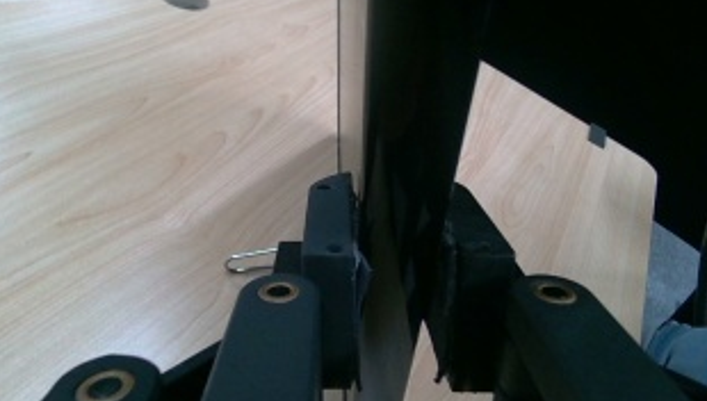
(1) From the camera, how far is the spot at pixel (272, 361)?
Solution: ~0.060m
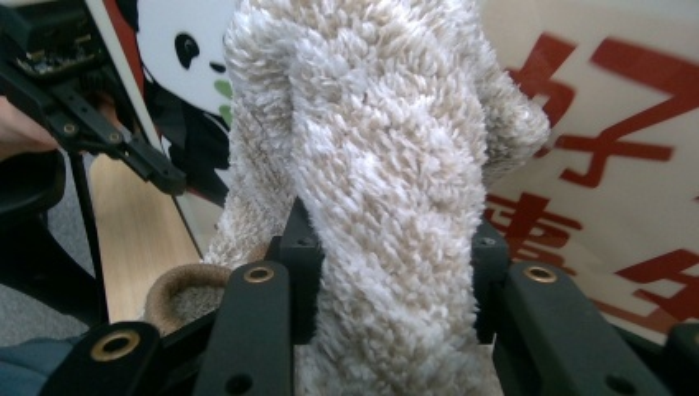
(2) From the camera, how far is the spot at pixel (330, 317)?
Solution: ~0.074m
